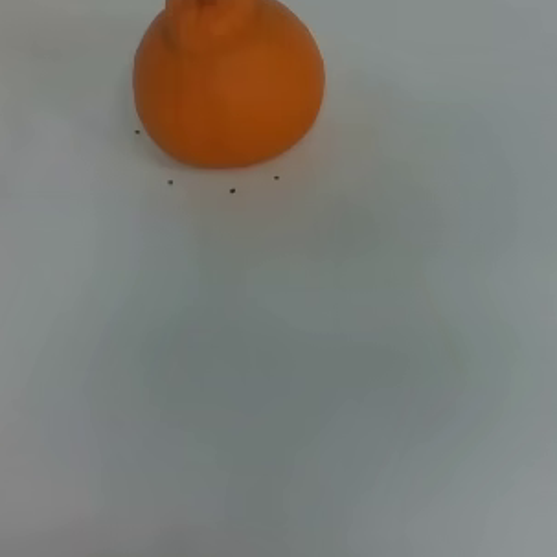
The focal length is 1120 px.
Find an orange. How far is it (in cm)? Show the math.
Location: (228, 76)
Endpoints: (144, 39), (314, 123)
Span in the image = sqrt((314 - 144)^2 + (123 - 39)^2) = 190 px
Real span: about 8.3 cm
Distance = focal length * real span / span in the image = 1120 * 8.3 / 190 = 48.9 cm
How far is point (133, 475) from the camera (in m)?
0.41
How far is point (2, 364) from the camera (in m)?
0.45
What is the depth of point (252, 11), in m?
0.47
